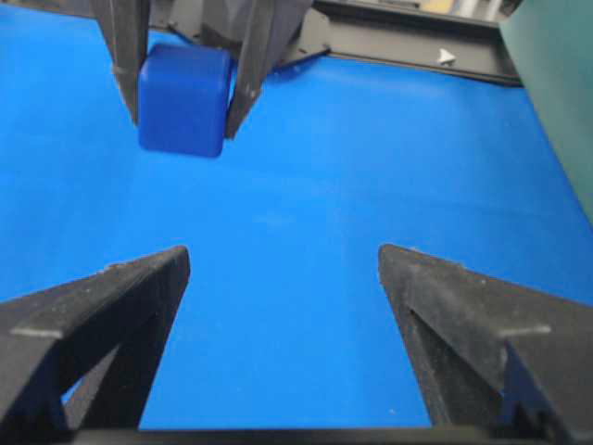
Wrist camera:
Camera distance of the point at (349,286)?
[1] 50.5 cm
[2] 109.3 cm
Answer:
1
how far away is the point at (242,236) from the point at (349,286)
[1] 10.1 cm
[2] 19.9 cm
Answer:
1
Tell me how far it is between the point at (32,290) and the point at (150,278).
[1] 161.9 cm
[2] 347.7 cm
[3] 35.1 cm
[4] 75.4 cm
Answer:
3
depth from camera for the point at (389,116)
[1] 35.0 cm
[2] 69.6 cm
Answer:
2
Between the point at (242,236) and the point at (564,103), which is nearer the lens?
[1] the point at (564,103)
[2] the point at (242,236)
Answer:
2
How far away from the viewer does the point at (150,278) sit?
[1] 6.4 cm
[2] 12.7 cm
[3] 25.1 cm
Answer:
2
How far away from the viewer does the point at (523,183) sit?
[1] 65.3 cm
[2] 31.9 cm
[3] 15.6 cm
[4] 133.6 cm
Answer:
1
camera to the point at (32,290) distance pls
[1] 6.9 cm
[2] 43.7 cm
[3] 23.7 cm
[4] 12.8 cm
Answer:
2
